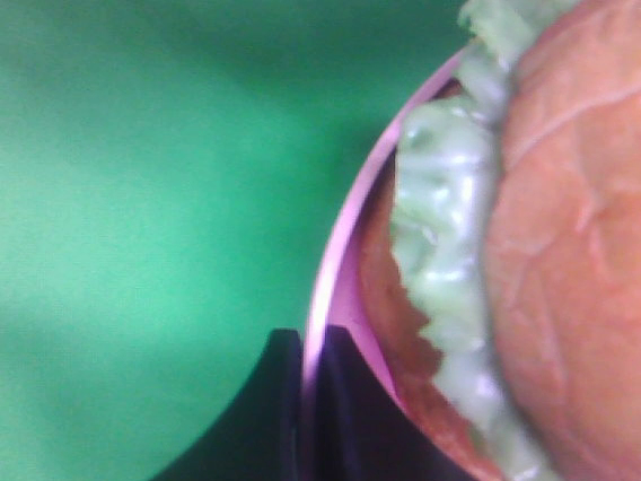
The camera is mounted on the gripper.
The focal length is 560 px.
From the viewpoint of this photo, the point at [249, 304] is 18.7 cm away.
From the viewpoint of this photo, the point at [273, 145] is 18.6 cm away.
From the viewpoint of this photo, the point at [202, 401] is 18.2 cm away.
